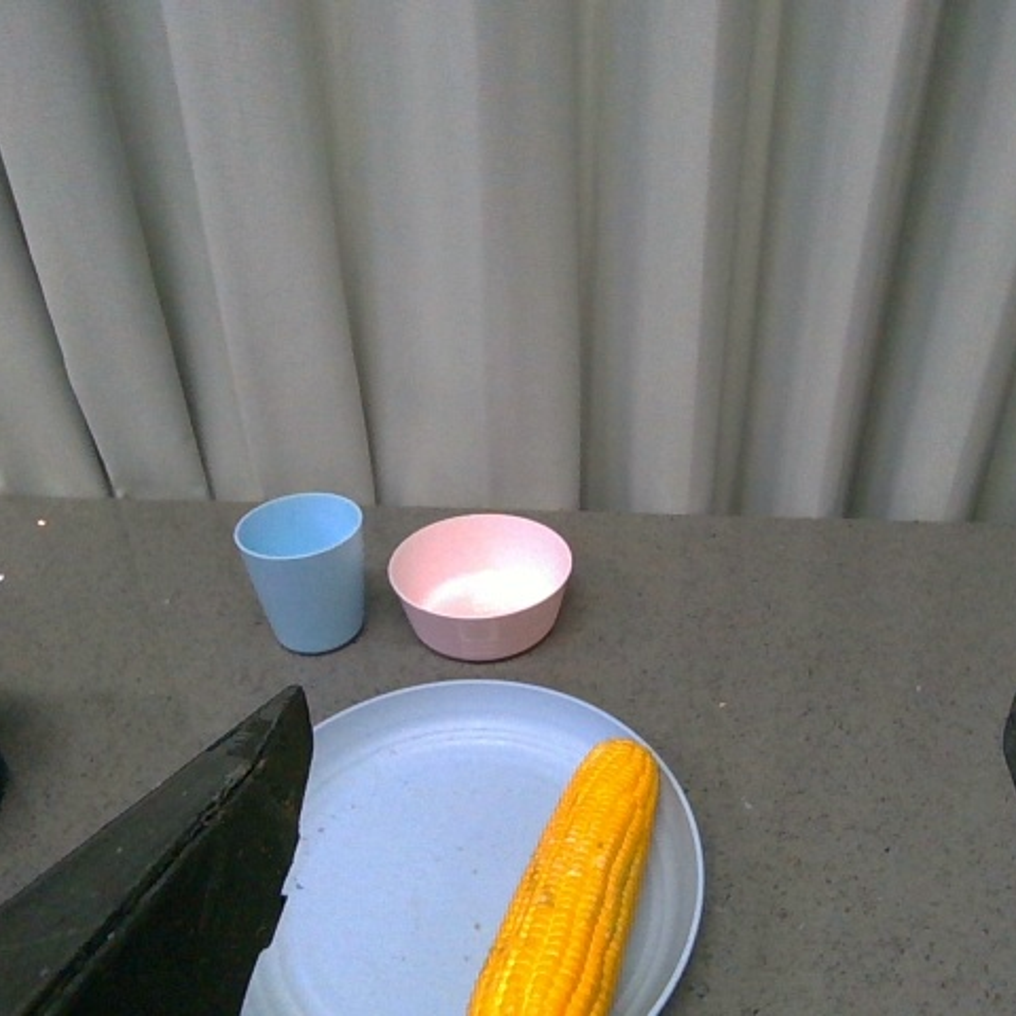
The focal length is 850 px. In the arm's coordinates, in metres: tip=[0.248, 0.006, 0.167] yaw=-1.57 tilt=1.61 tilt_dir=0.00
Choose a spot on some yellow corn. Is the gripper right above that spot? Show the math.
Yellow corn: pixel (555, 962)
Going straight down, the gripper lands: below the picture
Offset right in the picture ≈ -0.020 m
Offset up in the picture ≈ 0.123 m
Picture right, in the arm's axes = (cos(yaw), sin(yaw)) = (cos(-1.57), sin(-1.57)) = (0.001, -1.000)
Picture up, in the arm's axes = (-sin(yaw), cos(yaw)) = (1.000, 0.001)
Move = offset right × picture right + offset up × picture up = -0.020 × (0.001, -1.000) + 0.123 × (1.000, 0.001) = (0.123, 0.020) m
New position = tip + move = (0.248, 0.006) + (0.123, 0.020) = (0.371, 0.026) m
Distance to move = √(0.123² + 0.020²) = 0.125 m
Lined up (within 0.02 m)? 0.125 ≥ 0.02, so no
